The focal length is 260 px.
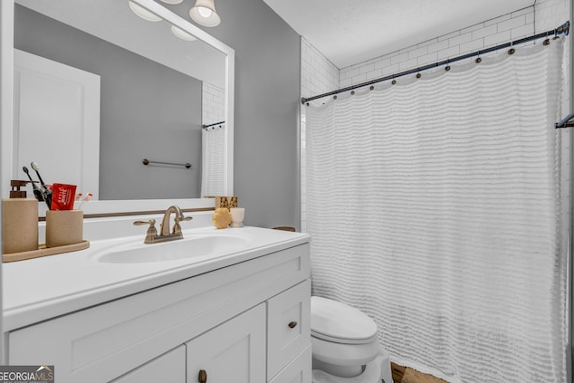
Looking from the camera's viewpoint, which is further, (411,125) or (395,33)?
(395,33)

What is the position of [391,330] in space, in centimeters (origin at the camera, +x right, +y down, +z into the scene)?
(71, 95, 174)

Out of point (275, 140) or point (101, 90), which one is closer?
point (101, 90)

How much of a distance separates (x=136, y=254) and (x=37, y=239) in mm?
276

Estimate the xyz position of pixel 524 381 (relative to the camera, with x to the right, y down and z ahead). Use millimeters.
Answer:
(1217, 974, 1312)

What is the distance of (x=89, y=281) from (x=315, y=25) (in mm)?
2247

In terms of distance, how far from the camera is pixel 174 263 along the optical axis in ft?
2.22

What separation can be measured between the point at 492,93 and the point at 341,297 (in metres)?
1.61

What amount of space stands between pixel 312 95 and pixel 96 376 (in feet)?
7.68

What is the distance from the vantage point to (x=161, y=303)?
1.99 ft

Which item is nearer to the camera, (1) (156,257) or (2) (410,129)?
(1) (156,257)

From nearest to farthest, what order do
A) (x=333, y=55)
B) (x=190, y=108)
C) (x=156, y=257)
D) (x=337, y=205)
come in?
(x=156, y=257) < (x=190, y=108) < (x=337, y=205) < (x=333, y=55)

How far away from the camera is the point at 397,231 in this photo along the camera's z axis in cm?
170

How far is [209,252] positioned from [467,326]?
4.94 feet

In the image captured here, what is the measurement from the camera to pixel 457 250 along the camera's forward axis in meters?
1.50

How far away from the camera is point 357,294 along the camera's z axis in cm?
187

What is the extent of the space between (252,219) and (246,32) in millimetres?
1227

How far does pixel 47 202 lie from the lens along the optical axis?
85cm

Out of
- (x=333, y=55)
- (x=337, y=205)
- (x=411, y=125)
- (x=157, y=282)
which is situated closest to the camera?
(x=157, y=282)

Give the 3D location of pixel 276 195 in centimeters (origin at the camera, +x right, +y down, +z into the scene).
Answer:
(-8, 3, 191)

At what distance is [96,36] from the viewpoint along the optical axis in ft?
3.32

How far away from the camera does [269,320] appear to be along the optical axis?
91 cm

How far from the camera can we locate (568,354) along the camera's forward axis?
1277 millimetres
